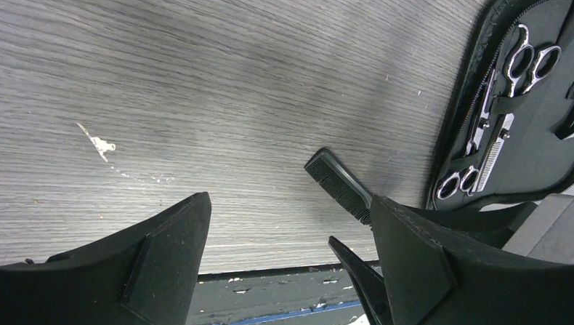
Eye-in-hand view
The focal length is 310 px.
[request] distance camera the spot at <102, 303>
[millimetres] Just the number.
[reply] 67
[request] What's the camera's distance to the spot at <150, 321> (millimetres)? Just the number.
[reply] 89
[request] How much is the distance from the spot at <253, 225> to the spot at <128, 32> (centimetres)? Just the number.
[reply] 14.4
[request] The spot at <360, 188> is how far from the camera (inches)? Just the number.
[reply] 9.6
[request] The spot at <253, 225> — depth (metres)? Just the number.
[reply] 0.227
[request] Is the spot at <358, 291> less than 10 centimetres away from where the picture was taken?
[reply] Nope
